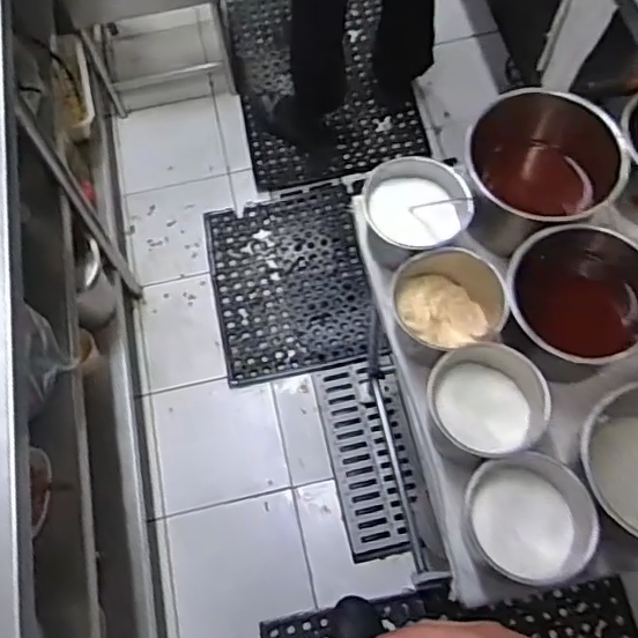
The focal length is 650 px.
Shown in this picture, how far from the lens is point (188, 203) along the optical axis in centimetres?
186.6

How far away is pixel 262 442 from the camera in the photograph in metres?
1.553

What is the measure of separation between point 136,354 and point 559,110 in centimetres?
124.3

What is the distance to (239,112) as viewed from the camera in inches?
77.80

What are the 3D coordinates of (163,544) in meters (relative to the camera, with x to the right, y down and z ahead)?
(-0.346, 0.503, 1.453)

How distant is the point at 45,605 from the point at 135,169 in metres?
1.329

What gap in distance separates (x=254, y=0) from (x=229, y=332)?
3.787ft

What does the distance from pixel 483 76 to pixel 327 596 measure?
1.504 m

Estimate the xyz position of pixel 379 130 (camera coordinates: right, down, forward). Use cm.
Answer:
(18.2, -56.6, 195.6)

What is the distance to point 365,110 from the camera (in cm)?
197.1

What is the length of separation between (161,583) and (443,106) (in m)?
1.496

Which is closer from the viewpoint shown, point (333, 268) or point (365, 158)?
point (333, 268)

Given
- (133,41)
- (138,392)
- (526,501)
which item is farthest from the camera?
(133,41)

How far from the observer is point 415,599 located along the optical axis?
1.372 m

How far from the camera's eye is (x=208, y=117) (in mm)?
1983

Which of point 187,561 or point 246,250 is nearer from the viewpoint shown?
point 187,561

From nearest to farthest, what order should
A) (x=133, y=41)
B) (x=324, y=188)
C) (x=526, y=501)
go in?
1. (x=526, y=501)
2. (x=324, y=188)
3. (x=133, y=41)

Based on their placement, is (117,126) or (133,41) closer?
(117,126)

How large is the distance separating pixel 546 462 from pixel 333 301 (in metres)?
1.112

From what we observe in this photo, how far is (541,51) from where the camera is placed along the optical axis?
50.29 inches

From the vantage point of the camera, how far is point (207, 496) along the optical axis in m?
1.494

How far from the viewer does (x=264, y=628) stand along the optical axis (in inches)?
54.37

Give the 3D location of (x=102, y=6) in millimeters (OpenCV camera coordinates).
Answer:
(-692, -998, 2085)
